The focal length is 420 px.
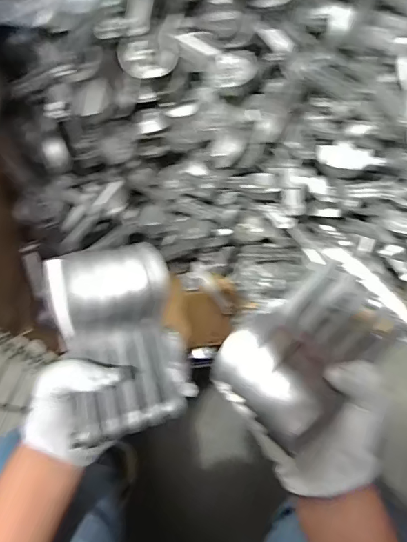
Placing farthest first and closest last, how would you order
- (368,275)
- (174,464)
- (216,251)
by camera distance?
(174,464) > (216,251) > (368,275)

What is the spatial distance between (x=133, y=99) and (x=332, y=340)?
1.589 feet

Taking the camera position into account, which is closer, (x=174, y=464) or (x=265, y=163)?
(x=265, y=163)

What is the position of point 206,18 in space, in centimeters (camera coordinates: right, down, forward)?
(0.4, -31.6, 52.5)

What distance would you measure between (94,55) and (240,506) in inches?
29.90

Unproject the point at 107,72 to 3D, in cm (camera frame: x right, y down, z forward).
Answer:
(-12.6, -26.0, 55.1)

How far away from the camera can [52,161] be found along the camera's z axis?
1.911 feet

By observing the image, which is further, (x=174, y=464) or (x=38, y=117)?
(x=174, y=464)

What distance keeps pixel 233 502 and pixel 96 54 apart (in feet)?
2.473

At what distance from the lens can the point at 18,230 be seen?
0.614 meters

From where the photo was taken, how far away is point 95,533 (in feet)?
1.267

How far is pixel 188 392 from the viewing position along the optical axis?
33.9cm

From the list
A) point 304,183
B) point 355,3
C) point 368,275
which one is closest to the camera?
point 368,275

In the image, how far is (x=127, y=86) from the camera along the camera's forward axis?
24.10 inches

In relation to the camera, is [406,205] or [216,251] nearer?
[406,205]

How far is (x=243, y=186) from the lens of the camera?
2.019 feet

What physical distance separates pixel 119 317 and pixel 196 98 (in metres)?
0.428

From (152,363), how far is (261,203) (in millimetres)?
348

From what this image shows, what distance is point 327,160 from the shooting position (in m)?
0.508

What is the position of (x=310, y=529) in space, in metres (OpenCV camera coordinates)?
(0.077, 0.186, 0.301)

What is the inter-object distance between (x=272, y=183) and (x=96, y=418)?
1.393 ft

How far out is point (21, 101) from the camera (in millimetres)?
594

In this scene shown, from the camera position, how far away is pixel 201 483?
0.776m
